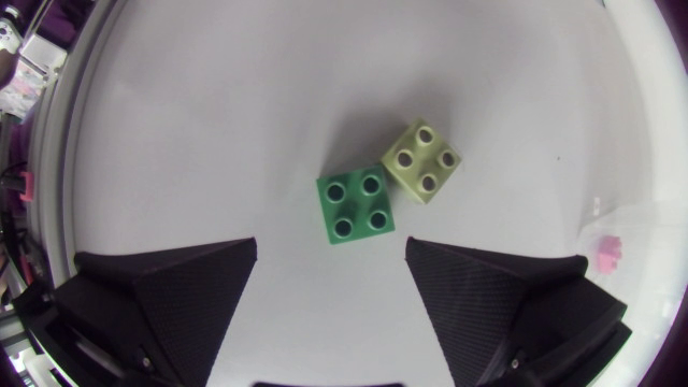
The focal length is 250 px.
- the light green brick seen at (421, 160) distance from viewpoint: 11.1 cm.
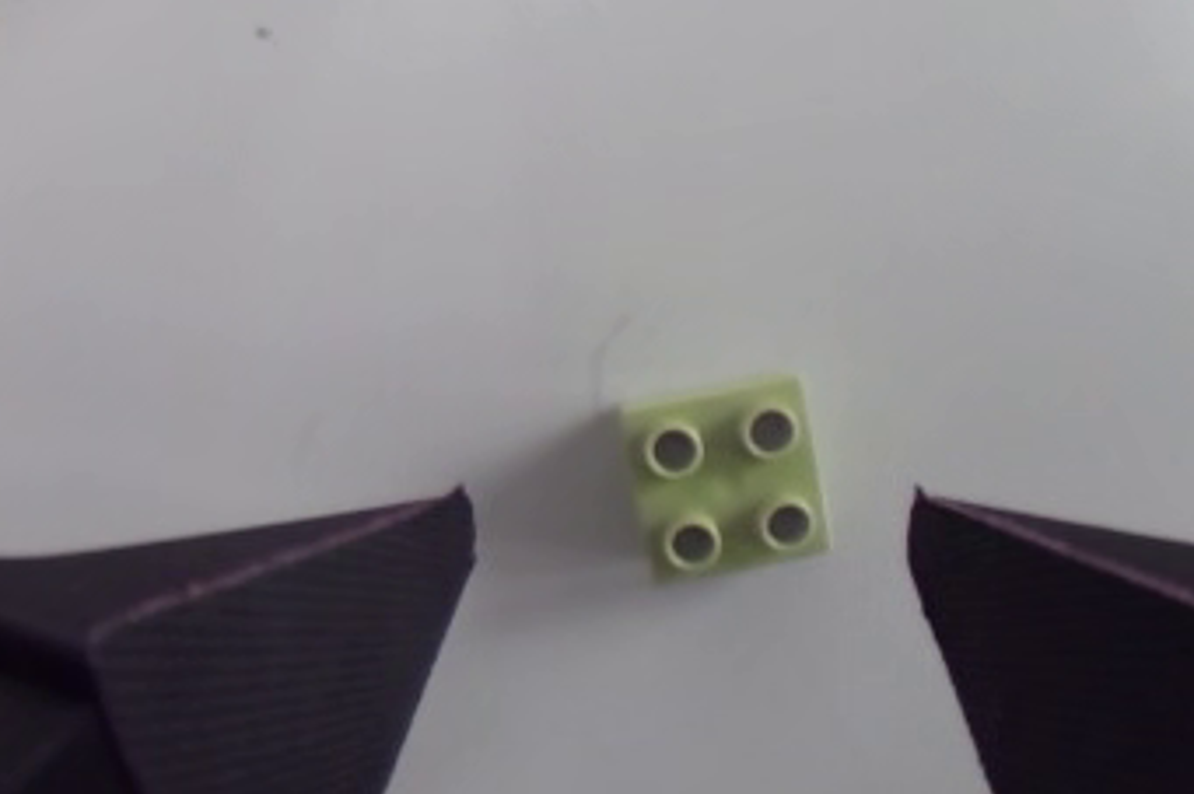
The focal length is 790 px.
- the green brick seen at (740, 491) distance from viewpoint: 12.9 cm.
